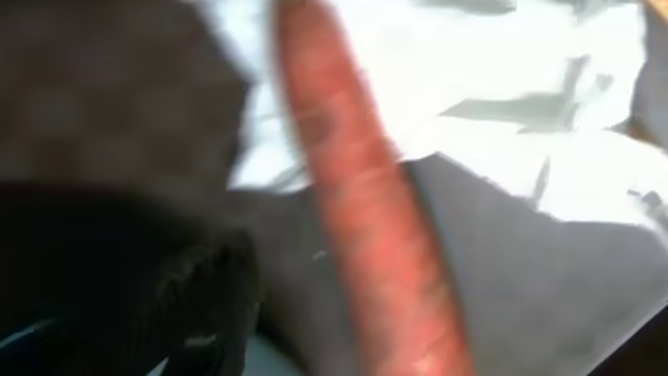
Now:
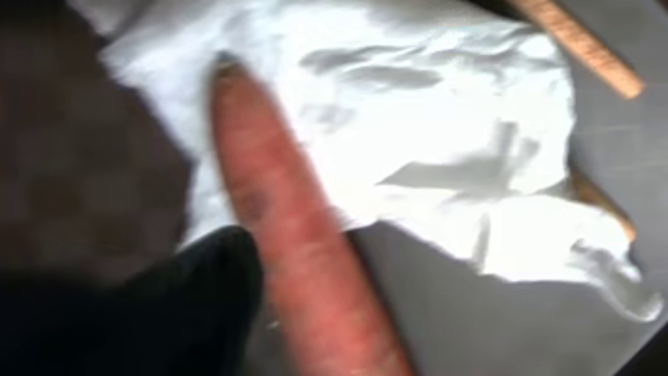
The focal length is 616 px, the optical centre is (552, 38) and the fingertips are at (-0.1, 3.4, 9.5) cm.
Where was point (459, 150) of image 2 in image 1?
[522, 85]
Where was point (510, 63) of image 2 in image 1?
out of view
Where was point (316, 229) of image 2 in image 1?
[376, 156]
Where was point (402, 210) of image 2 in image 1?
[458, 145]
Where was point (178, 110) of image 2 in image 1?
[240, 28]
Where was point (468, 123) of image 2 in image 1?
[537, 55]
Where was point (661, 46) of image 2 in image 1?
out of view
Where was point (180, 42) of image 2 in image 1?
out of view
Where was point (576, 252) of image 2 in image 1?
[630, 194]
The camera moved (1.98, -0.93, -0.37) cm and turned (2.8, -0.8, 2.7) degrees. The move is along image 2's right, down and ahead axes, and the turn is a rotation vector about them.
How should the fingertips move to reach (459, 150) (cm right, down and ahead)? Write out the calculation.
Same point in image 1: (522, 85)
Lens distortion: small
Corrected for the turn = (522, 85) rotated by (-2.8, 0.8, -2.7) degrees = (533, 117)
Parallax in x = 533 − 459 = 74 px
Pixels from centre = 533 − 552 = -19 px
Depth = (focal length × move right − pixels from centre × move ahead) / parallax = (616 × 1.98 − (-19) × (-0.37)) / 74 = (1219.68 − 7.03) / 74 = 1212.65 / 74 = 16.4 cm
Right of the camera = (x − centre x) × depth / focal length = (459 − 552) × 16.4 / 616 = -2.5 cm
Down from the camera = (y − centre y) × depth / focal length = (150 − 38) × 16.4 / 616 = 3.0 cm
Offset = (right, down, depth) − fingertips = (-2.5, 3.0, 16.4) − (-0.1, 3.4, 9.5) = (-2.4, -0.4, 6.9) cm
Is that point where the fingertips would close? no
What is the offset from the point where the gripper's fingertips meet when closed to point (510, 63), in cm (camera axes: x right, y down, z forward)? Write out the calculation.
Same point in image 1: out of view, so can't triangulate
Depth by eye ≈ 14.6 cm
Right of the camera = (x − centre x) × depth / focal length = (510 − 552) × 14.6 / 616 = -1.0 cm
Down from the camera = (y − centre y) × depth / focal length = (63 − 38) × 14.6 / 616 = 0.6 cm
Offset = (right, down, depth) − fingertips = (-1.0, 0.6, 14.6) − (-0.1, 3.4, 9.5) = (-0.9, -2.8, 5.1) cm
Is that point where the fingertips would close? no
